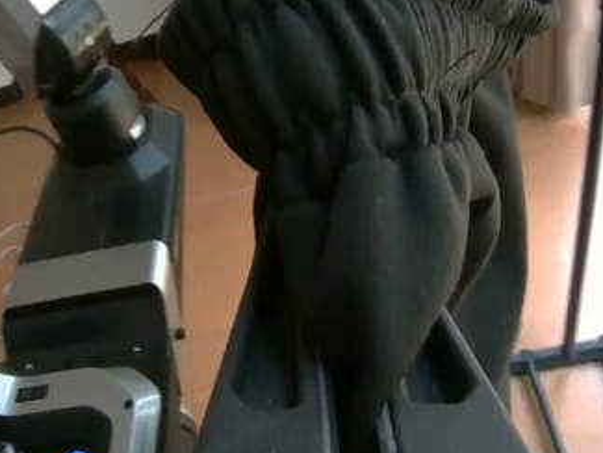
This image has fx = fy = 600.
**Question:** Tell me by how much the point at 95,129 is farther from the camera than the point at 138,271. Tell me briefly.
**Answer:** Just about 7.9 centimetres.

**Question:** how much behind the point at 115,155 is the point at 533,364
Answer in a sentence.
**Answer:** I'd say 69.5 centimetres.

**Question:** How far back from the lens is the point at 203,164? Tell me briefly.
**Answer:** 204.8 centimetres.

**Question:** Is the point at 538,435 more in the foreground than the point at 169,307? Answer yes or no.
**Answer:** no

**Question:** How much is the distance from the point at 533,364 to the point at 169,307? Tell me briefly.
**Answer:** approx 102.5 centimetres

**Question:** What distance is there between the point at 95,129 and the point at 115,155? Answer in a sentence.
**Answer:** My estimate is 3.3 centimetres.

